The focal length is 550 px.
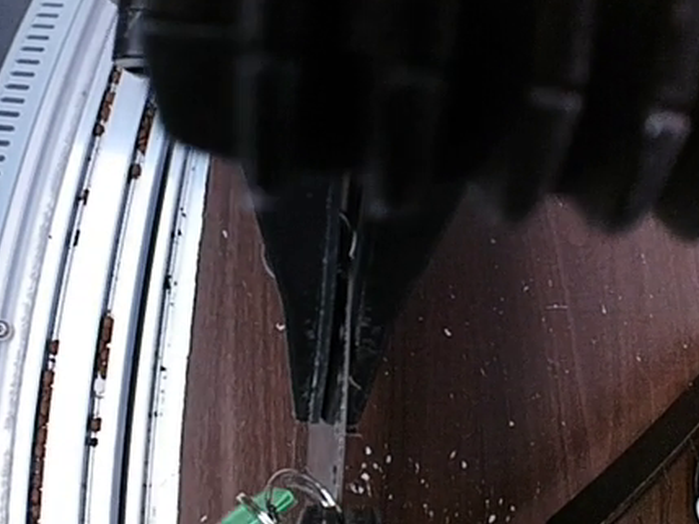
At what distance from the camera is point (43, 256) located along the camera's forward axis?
0.938 feet

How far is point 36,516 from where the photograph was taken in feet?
0.798

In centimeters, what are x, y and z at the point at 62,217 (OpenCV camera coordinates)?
(-16.9, -2.5, 29.7)

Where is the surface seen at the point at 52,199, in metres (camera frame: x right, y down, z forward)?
(-0.177, -0.036, 0.297)

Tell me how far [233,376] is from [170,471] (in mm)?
64

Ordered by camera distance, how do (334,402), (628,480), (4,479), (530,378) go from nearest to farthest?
(334,402) < (4,479) < (628,480) < (530,378)

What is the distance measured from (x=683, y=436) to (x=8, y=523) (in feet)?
1.262

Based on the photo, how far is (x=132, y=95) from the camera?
1.098 ft

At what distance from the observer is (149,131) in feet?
1.086

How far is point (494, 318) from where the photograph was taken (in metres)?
0.351

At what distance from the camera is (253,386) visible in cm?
29.9

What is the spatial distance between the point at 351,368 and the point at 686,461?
1.206 ft

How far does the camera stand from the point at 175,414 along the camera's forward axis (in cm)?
28.3

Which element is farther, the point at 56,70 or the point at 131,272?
the point at 56,70

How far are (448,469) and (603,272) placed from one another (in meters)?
0.191

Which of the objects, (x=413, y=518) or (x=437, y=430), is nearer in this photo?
(x=413, y=518)

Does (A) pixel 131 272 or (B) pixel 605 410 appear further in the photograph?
(B) pixel 605 410

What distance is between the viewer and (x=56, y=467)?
0.254m

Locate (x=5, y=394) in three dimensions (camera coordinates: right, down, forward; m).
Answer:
(-0.186, 0.075, 0.256)

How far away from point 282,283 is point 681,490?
38.7cm

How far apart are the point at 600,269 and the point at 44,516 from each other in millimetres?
400

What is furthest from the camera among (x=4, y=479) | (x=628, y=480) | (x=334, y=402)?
(x=628, y=480)

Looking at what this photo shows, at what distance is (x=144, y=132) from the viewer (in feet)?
1.080
